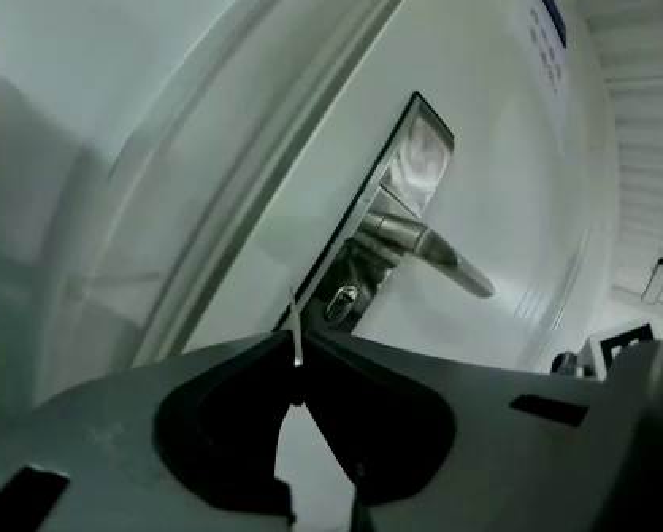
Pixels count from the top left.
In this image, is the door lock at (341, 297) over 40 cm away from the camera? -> no
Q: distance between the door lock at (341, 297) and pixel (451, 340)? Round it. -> 23 cm or so.
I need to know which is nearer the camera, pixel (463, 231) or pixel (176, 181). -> Pixel (176, 181), it seems.
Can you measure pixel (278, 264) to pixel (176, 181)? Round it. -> About 10 cm.
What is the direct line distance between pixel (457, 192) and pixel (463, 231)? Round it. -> About 5 cm.
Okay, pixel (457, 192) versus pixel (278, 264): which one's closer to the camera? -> Pixel (278, 264) is closest.
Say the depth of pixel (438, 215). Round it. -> Estimated at 25 cm.
